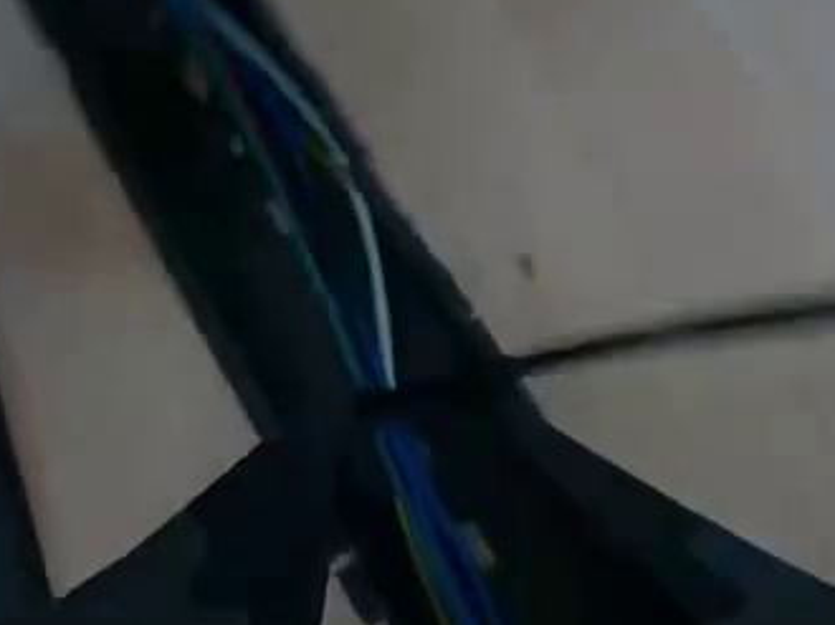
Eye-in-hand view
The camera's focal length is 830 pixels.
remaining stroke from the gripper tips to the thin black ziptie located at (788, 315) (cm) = 10
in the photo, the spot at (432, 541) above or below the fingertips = below
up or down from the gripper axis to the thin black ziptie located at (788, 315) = down
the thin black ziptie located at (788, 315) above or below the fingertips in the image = above
